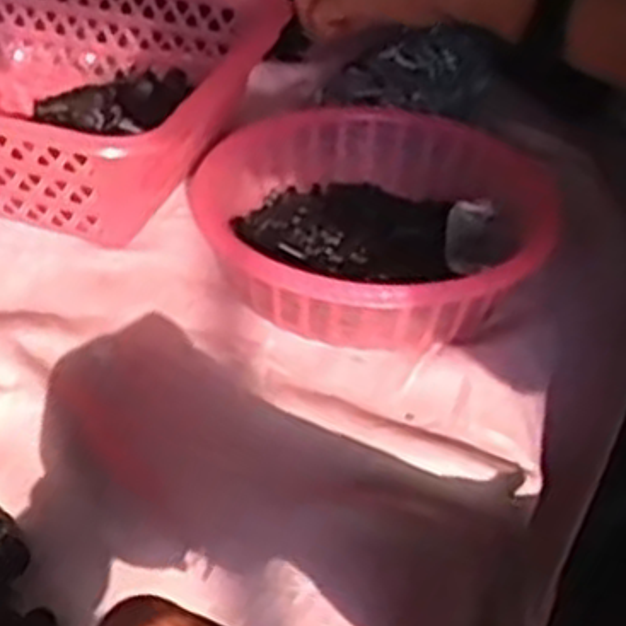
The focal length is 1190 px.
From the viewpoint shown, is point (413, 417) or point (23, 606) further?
point (413, 417)

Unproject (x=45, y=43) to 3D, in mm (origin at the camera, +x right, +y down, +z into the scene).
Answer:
(-167, -167, 745)

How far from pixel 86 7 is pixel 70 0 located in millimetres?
11

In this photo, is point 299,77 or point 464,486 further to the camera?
point 299,77

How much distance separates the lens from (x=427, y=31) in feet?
2.489

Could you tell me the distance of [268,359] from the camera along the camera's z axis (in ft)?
1.804

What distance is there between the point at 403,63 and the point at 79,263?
280mm

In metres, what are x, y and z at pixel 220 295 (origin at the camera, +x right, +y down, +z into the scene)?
(-0.045, -0.008, 0.586)

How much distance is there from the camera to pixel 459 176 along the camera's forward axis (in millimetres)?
639

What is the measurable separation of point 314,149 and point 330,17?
6.10 inches

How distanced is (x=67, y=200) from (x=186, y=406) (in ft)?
0.462

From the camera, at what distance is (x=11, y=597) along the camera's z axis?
16.47 inches

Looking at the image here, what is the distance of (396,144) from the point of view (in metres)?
0.641

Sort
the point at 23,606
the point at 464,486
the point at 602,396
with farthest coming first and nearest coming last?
the point at 602,396, the point at 464,486, the point at 23,606

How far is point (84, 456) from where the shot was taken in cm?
47.7

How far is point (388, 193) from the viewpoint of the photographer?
65.3cm

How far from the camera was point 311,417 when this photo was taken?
1.682 ft

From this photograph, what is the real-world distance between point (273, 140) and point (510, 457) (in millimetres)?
228

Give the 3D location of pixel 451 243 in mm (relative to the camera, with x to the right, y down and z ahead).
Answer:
(66, -33, 605)

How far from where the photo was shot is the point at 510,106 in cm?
76.9

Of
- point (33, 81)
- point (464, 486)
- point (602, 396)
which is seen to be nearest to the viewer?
point (464, 486)

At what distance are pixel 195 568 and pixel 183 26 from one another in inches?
15.04
